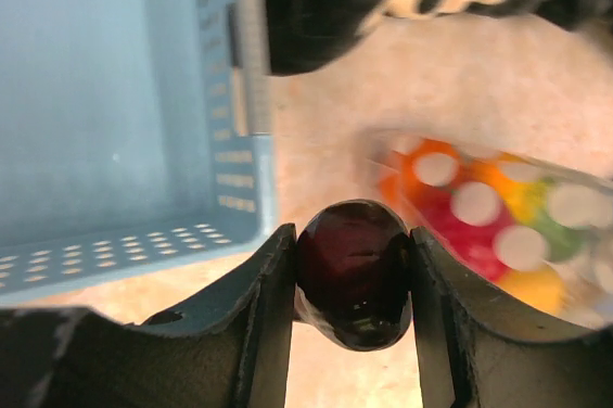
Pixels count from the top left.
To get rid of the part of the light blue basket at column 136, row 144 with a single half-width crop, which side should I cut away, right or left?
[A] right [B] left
[B]
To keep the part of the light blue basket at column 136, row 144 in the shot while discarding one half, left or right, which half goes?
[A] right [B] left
[A]
